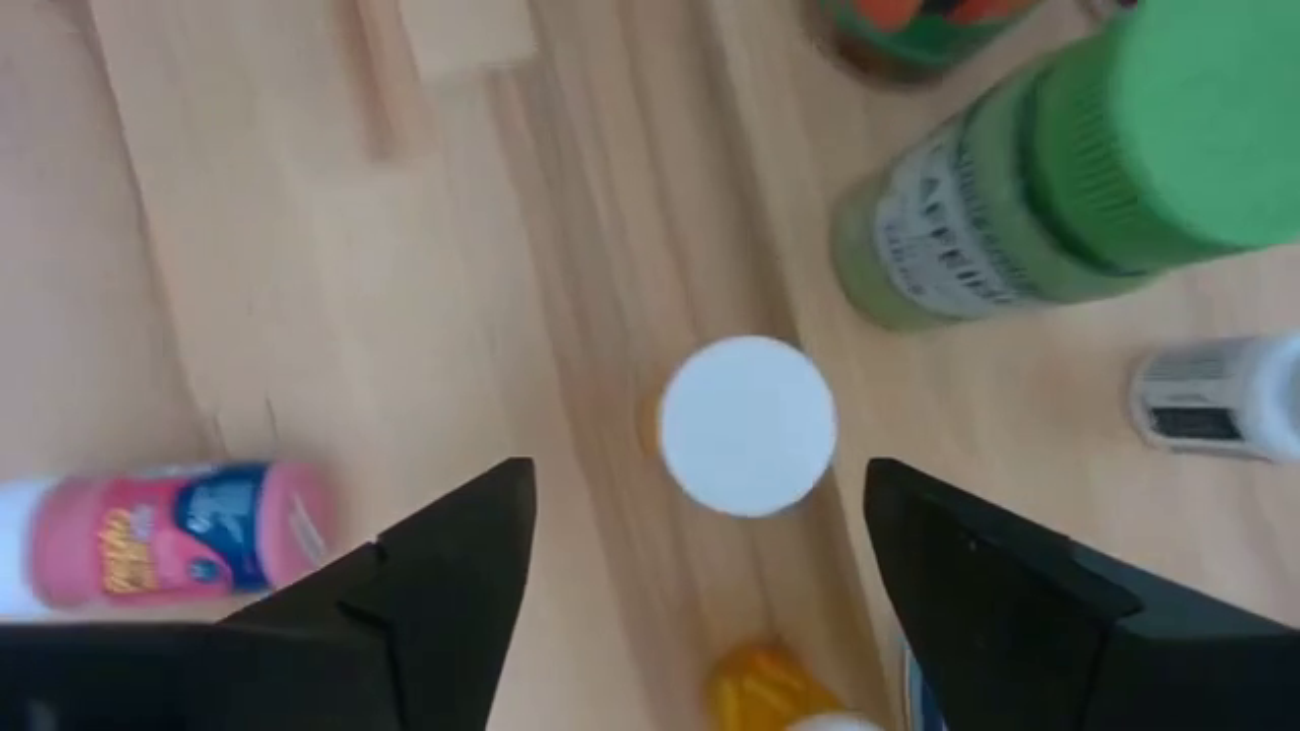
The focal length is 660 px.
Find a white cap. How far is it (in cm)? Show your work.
Location: (750, 425)
Edges: (747, 336), (747, 516)
Apparent size = 516 − 336 = 180 px
True size ≈ 4.4 cm
Depth = focal length × true size / apparent size = 660 × 4.4 / 180 = 16.1 cm
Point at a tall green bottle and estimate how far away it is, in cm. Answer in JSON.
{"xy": [1075, 193], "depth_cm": 10.6}
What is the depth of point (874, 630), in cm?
18.6
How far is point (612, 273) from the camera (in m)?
0.22
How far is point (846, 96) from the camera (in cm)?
19.2
